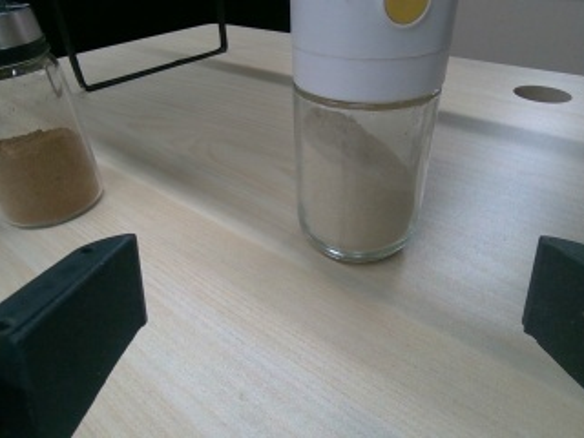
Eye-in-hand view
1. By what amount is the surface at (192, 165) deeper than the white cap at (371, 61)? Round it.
16 cm
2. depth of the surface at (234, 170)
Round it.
29 cm
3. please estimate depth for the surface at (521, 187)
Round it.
26 cm
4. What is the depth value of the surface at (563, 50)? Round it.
133 cm
